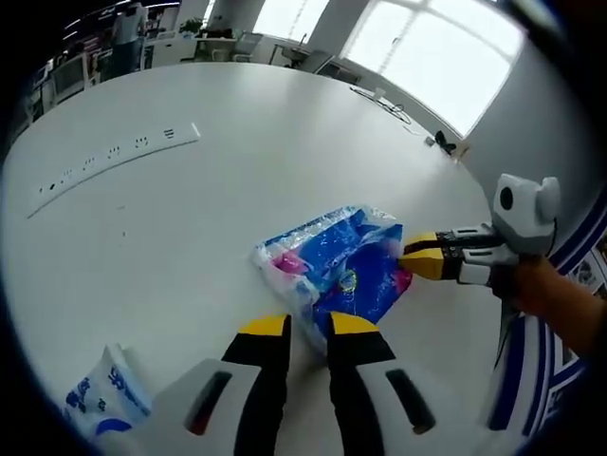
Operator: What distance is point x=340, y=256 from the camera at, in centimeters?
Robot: 14.5 cm
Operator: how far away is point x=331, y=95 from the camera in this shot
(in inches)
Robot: 23.2 in
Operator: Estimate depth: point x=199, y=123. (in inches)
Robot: 9.0 in
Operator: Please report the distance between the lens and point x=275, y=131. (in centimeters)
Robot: 28.0 cm
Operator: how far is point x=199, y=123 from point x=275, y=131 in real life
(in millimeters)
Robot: 118 mm
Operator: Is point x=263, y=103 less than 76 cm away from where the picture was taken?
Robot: yes
